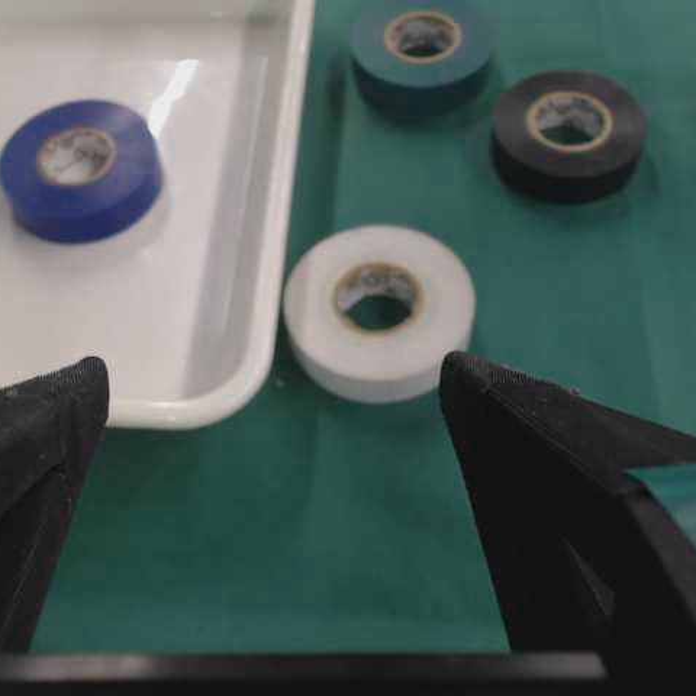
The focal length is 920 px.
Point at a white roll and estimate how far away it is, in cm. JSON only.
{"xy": [389, 366], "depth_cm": 35.3}
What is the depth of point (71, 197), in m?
0.412
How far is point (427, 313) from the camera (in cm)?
36.4
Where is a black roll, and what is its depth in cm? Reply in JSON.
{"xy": [569, 129], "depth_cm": 42.8}
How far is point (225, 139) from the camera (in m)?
0.454
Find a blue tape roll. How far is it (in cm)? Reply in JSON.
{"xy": [80, 173], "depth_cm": 43.7}
